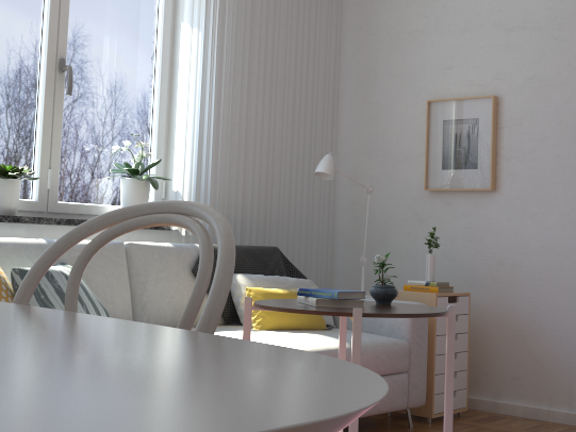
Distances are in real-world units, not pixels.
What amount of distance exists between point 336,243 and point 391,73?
1093 mm

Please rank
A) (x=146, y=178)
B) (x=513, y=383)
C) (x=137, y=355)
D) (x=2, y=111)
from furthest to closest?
(x=513, y=383), (x=146, y=178), (x=2, y=111), (x=137, y=355)

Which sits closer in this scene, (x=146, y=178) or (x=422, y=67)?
(x=146, y=178)

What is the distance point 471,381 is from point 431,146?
4.37 ft

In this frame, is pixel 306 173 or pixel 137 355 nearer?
pixel 137 355

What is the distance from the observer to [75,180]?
15.4ft

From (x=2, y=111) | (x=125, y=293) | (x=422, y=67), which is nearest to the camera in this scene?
(x=125, y=293)

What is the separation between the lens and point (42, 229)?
4.25 meters

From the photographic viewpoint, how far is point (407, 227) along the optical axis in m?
5.53

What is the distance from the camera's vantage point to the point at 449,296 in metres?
5.03

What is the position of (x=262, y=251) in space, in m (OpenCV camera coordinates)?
(-0.13, 0.18, 4.88)

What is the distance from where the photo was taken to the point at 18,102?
4.44 metres

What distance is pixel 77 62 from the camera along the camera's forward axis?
4.69m

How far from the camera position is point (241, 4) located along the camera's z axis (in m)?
5.11

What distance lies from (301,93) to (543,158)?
1447mm

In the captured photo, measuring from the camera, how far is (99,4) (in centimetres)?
479

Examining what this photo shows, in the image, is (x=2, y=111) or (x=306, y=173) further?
(x=306, y=173)

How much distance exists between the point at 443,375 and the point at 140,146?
6.28ft

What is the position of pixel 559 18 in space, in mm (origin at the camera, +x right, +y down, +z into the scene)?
(1449, -1054, 4959)

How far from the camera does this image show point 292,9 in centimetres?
540

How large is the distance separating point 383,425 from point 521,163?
1.58 metres

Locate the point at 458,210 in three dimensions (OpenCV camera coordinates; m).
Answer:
(0.96, -0.03, 5.31)

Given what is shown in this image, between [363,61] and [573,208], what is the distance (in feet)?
5.41
